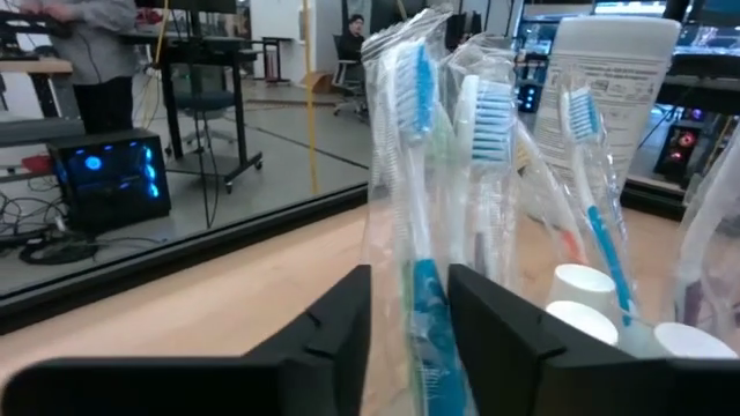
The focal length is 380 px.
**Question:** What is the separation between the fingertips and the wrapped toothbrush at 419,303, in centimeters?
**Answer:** Close to 0.8 centimeters.

